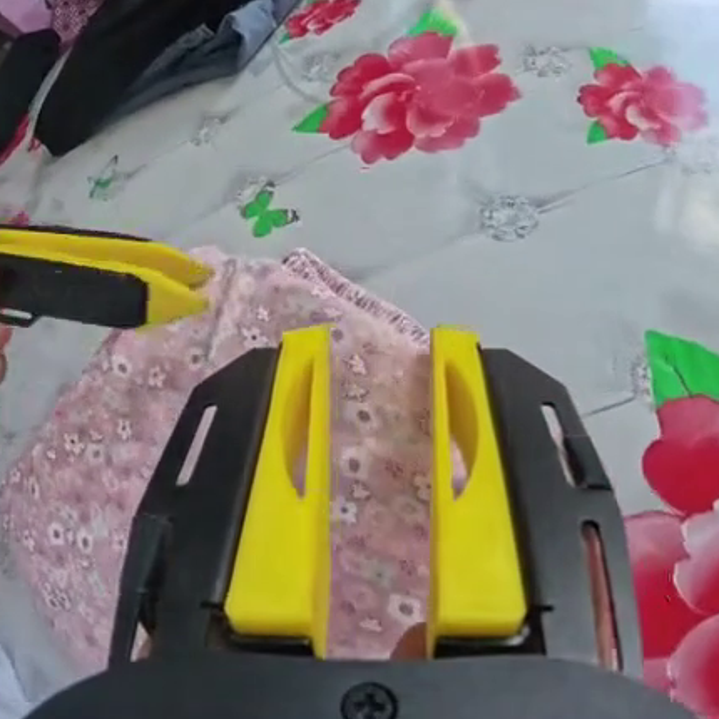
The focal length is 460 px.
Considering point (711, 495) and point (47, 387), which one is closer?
point (711, 495)

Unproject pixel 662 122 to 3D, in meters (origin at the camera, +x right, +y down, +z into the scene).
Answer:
(0.175, -0.134, 0.214)

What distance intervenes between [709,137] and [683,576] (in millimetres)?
225

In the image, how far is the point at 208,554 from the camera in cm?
6.7

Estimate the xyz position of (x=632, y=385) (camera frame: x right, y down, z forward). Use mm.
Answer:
(120, 12, 185)

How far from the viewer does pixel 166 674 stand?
0.047 meters

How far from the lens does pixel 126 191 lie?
38.2cm

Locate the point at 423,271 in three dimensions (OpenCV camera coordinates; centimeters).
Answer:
(3.4, -4.6, 24.3)

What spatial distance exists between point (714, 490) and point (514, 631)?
0.524 ft

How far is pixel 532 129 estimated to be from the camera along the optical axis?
24.5 centimetres

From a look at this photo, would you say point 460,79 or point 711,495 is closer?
point 711,495

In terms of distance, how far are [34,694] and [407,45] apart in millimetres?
562

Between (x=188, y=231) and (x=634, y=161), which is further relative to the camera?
(x=188, y=231)

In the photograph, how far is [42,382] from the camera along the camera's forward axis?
1.125ft

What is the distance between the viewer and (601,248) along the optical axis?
20.9 centimetres

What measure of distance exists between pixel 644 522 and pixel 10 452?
454 mm

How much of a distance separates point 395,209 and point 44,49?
85.5 centimetres

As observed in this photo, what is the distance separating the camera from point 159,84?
0.406m

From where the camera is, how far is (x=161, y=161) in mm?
376

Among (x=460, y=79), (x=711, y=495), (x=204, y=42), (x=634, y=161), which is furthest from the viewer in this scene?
(x=204, y=42)

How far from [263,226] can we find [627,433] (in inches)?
9.69

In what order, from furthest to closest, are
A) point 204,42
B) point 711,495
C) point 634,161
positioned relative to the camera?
point 204,42, point 634,161, point 711,495

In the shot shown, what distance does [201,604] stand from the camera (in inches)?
2.39
